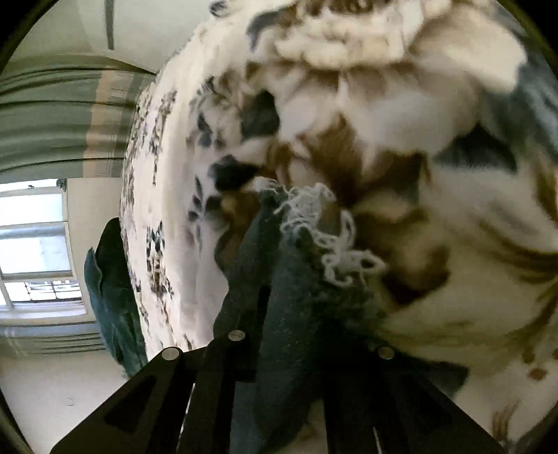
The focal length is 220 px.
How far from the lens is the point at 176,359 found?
6.4 centimetres

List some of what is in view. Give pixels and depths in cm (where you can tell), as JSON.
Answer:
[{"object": "pants", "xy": [293, 300]}, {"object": "window", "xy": [31, 244]}, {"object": "frayed white hem", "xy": [327, 237]}, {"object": "dark green cloth", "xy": [111, 297], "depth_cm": 82.7}, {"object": "blanket", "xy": [436, 139]}]

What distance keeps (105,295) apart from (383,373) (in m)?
1.22

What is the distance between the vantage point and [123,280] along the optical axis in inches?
35.07

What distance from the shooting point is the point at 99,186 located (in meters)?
1.05

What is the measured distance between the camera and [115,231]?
1036 millimetres

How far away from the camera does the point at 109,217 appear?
1188mm

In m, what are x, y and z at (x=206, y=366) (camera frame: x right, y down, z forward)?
(-0.026, 0.047, 0.064)

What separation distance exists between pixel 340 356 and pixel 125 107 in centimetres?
152.3

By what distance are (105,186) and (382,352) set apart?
1.64 meters

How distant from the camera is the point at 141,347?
3.012 ft

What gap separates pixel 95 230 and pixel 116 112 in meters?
0.84

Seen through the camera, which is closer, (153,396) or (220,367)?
(153,396)

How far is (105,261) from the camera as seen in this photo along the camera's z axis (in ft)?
2.90

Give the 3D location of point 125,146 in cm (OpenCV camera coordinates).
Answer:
(-96.5, -56.1, 100.6)

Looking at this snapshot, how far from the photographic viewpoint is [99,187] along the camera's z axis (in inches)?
41.52
